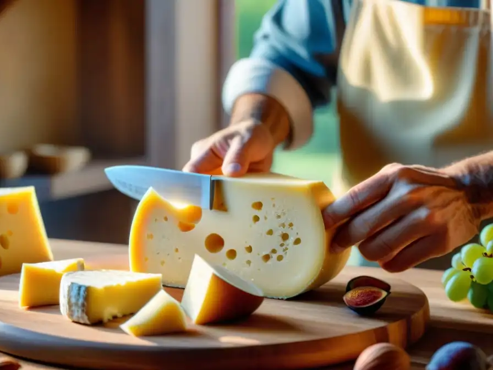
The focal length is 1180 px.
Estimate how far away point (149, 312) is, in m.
1.113
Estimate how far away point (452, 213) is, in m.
1.272
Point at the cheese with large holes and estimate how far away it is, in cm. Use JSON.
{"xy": [242, 234], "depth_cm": 131.6}
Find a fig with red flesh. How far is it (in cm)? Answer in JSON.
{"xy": [366, 295], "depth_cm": 120.2}
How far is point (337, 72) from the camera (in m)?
1.782
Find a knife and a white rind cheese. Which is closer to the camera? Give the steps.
Knife: at (163, 184), depth ≈ 134.7 cm
White rind cheese: at (105, 294), depth ≈ 115.1 cm
Compare the depths: 115.1 < 134.7
Closer to the camera: white rind cheese
